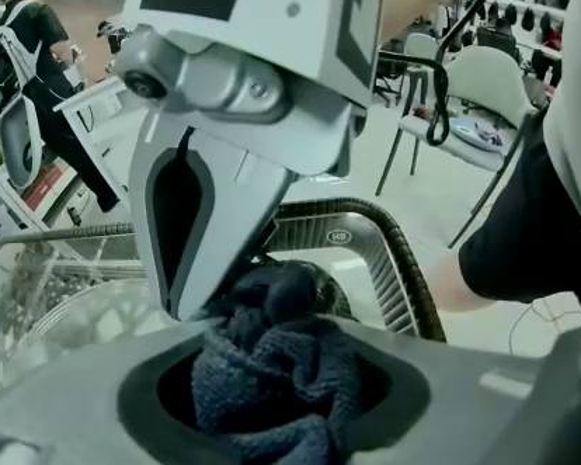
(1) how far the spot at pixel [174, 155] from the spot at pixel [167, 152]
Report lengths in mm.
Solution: 6 mm
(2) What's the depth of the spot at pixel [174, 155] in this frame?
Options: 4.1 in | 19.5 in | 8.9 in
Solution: 4.1 in
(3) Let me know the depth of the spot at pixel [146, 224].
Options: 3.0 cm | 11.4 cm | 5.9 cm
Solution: 11.4 cm
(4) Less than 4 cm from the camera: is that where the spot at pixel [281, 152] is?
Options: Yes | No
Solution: No
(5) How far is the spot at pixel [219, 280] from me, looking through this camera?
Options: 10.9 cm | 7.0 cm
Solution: 10.9 cm
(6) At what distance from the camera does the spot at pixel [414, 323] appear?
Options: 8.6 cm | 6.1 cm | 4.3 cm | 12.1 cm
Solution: 12.1 cm
